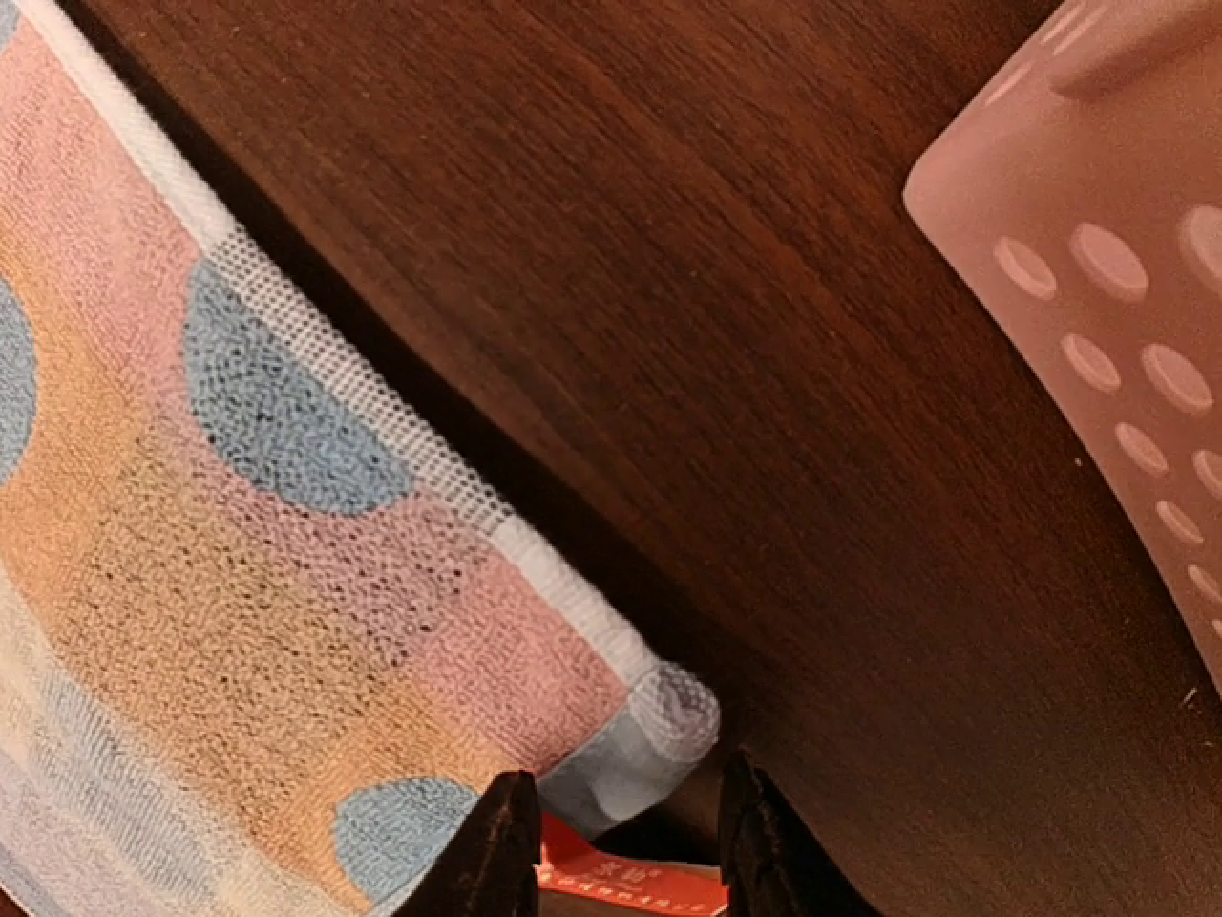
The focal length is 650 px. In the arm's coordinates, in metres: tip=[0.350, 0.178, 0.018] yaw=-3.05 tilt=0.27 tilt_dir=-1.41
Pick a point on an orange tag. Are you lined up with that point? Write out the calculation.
Orange tag: pixel (579, 870)
Spot straight below the gripper: (630, 795)
Offset right in the image ≈ -0.008 m
Offset up in the image ≈ -0.013 m
Image right, in the arm's axes = (cos(yaw), sin(yaw)) = (cos(-3.05), sin(-3.05)) = (-0.996, -0.091)
Image up, in the arm's axes = (-sin(yaw), cos(yaw)) = (0.091, -0.996)
Move = offset right × image right + offset up × image up = -0.008 × (-0.996, -0.091) + (-0.013) × (0.091, -0.996) = (0.007, 0.014) m
New position = tip + move = (0.350, 0.178) + (0.007, 0.014) = (0.357, 0.192) m
Distance to move = √(0.007² + 0.014²) = 0.016 m
Lined up (within 0.02 m)? 0.016 < 0.02, so yes
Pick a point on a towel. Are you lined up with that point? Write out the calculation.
Towel: pixel (287, 635)
Spot straight below the gripper: (630, 795)
Offset right in the image ≈ -0.057 m
Offset up in the image ≈ 0.024 m
Image right, in the arm's axes = (cos(yaw), sin(yaw)) = (cos(-3.05), sin(-3.05)) = (-0.996, -0.091)
Image up, in the arm's axes = (-sin(yaw), cos(yaw)) = (0.091, -0.996)
Move = offset right × image right + offset up × image up = -0.057 × (-0.996, -0.091) + 0.024 × (0.091, -0.996) = (0.059, -0.019) m
New position = tip + move = (0.350, 0.178) + (0.059, -0.019) = (0.409, 0.159) m
Distance to move = √(0.059² + (-0.019)²) = 0.062 m
Lined up (within 0.02 m)? 0.062 ≥ 0.02, so no
